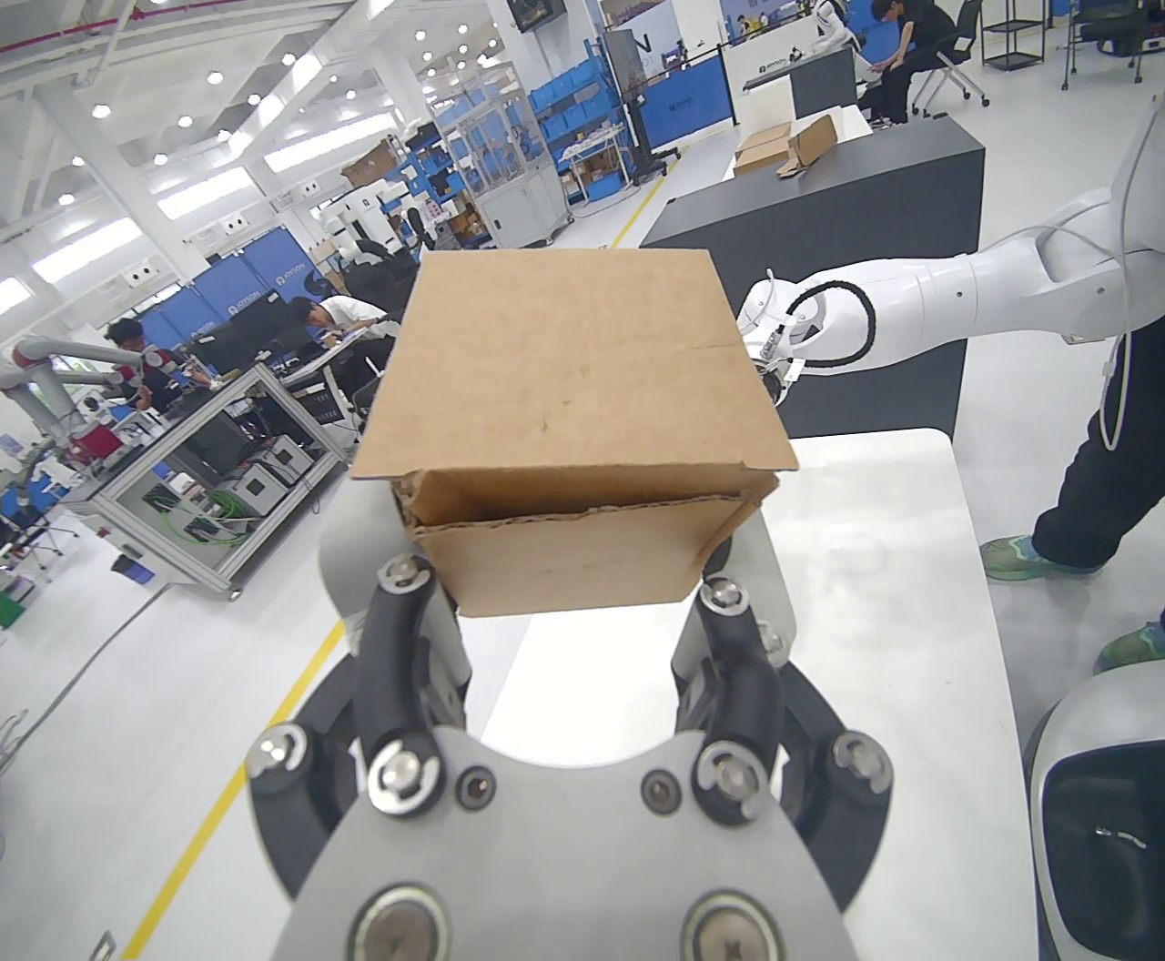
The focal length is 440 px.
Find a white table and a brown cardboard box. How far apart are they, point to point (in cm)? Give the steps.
White table: pixel (874, 593), depth ≈ 51.9 cm
Brown cardboard box: pixel (565, 362), depth ≈ 9.4 cm
Difference across the image ≈ 40.7 cm
Depth difference = 51.9 - 9.4 = 42.5 cm
Straight-line distance = √(difference across the image² + depth difference²) = √(40.7² + 42.5²) = 58.8 cm
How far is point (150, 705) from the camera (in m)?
2.183
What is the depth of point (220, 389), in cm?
257.5
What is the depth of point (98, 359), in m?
2.324
